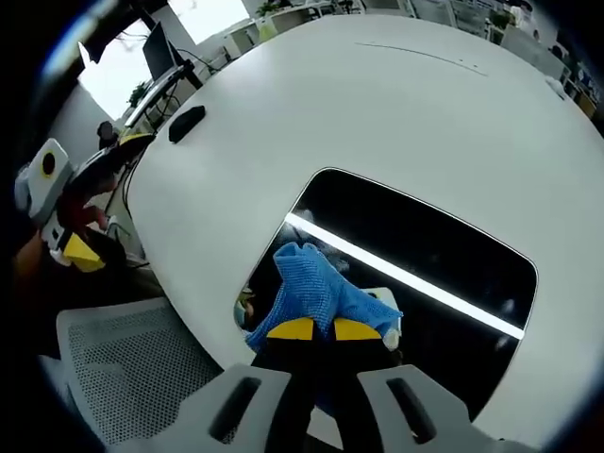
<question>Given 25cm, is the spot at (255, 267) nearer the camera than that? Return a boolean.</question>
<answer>true</answer>
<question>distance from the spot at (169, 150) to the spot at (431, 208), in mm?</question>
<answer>Close to 471mm.</answer>
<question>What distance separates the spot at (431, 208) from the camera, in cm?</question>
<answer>Close to 13.4cm.</answer>
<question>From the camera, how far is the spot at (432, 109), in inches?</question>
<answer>Looks like 7.0in.</answer>
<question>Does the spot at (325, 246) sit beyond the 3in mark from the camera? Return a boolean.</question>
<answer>true</answer>
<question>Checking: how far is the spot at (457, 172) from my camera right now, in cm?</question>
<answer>I'd say 14.3cm.</answer>
